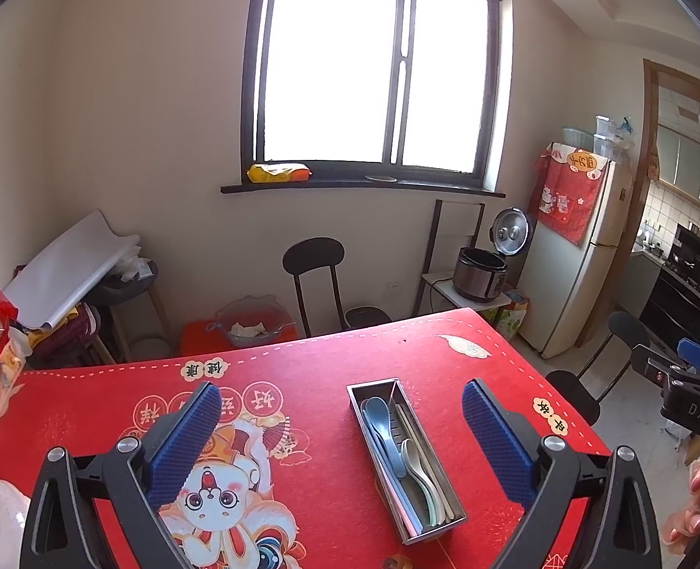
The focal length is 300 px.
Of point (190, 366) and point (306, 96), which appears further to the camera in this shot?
point (306, 96)

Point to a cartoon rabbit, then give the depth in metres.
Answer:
(214, 497), 0.315 metres

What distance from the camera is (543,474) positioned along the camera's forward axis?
0.057 m

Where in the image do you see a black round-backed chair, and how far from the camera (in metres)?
(314, 255), 1.070 metres

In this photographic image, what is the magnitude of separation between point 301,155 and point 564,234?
1.558 m

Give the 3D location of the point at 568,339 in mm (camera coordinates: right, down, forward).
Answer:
(1573, 377, 1696)

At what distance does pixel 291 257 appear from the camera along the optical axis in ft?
3.362

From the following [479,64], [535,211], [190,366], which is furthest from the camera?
[535,211]

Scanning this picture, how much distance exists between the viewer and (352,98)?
3.935ft

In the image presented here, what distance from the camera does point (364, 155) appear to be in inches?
54.11

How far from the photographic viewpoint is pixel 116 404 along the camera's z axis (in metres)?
0.406

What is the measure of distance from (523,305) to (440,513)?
1.756m

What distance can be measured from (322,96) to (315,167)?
0.347 meters

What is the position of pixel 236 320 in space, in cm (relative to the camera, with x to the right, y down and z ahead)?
(-51.0, 15.7, 126.5)

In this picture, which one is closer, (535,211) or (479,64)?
(479,64)

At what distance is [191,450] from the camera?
0.246 feet

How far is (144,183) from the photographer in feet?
3.029

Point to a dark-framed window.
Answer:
(371, 76)

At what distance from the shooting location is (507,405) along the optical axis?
20.08 inches

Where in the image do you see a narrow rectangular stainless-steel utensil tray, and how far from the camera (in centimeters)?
(405, 459), 38.6 centimeters

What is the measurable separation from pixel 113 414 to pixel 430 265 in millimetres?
1606
